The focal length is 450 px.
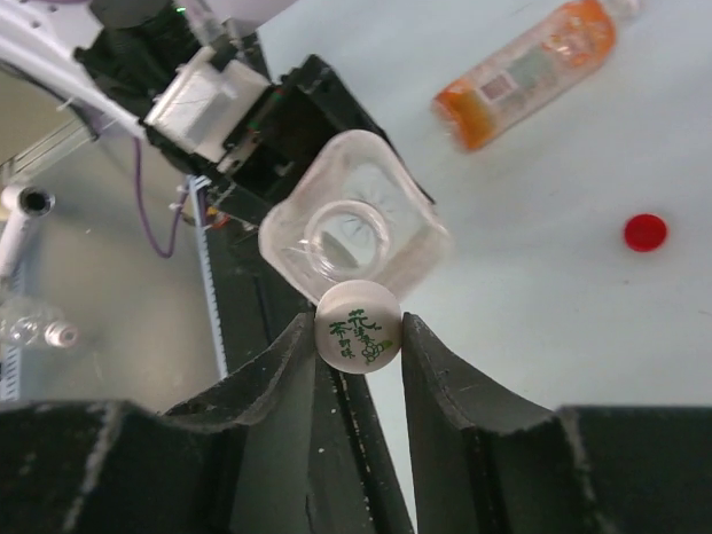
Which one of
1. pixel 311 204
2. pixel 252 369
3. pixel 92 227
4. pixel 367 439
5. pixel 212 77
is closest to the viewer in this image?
pixel 252 369

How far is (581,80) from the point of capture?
44.9cm

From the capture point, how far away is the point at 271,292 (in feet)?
1.684

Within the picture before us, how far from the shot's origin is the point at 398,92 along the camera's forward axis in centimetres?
54.1

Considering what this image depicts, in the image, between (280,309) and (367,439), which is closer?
(367,439)

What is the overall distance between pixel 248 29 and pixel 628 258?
2.141 ft

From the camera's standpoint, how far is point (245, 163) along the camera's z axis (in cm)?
29.5

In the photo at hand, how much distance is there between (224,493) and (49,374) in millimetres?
713

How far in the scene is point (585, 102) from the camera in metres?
0.440

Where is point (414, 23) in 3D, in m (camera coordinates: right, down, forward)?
(0.075, -0.311, 0.568)

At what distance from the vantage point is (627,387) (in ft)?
1.140

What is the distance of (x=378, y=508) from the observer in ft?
1.294

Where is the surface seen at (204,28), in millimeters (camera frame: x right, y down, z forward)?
(-76, -121, 227)

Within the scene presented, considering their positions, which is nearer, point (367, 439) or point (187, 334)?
point (367, 439)

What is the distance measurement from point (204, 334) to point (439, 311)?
28.2 cm

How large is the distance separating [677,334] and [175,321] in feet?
1.719

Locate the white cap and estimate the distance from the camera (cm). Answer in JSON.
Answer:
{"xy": [357, 335], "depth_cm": 14.2}

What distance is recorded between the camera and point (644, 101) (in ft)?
1.368
